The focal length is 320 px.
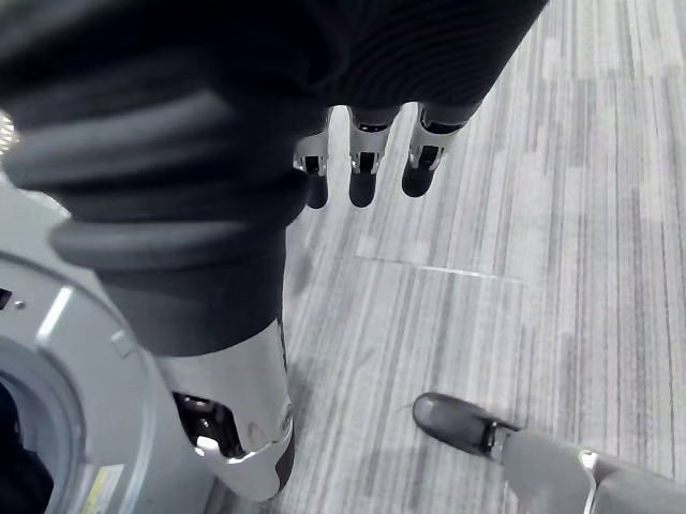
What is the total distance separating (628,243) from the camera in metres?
0.551

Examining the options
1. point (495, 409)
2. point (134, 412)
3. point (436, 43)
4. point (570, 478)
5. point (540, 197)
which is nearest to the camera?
point (436, 43)

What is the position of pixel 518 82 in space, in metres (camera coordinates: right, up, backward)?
(0.423, 0.428, -0.742)

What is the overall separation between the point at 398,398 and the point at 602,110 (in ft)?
2.336

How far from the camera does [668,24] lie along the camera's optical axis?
0.695m

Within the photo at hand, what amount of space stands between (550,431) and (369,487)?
0.948 feet

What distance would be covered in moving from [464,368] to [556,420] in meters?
0.143

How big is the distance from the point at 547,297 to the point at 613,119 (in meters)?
0.413

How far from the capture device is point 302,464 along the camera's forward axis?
54.7 centimetres

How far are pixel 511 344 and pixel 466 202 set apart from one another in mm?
287

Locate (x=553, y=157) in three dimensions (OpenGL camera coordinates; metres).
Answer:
(0.439, 0.222, -0.647)

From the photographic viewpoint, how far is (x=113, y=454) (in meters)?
0.368

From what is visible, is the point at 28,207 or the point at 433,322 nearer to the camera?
the point at 28,207

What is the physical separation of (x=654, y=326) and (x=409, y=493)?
0.459 meters

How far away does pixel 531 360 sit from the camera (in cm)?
52.4

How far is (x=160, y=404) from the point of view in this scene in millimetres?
418

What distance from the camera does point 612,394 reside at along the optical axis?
47.7 cm

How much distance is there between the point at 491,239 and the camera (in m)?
0.616

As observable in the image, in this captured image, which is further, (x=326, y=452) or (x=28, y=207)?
(x=326, y=452)

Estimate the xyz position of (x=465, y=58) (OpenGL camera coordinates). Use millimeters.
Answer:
(27, 43, -67)

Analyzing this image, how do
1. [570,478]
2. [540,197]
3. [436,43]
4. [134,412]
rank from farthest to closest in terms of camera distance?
1. [540,197]
2. [134,412]
3. [570,478]
4. [436,43]

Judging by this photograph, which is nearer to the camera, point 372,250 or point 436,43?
point 436,43

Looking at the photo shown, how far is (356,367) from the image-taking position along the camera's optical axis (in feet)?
1.923
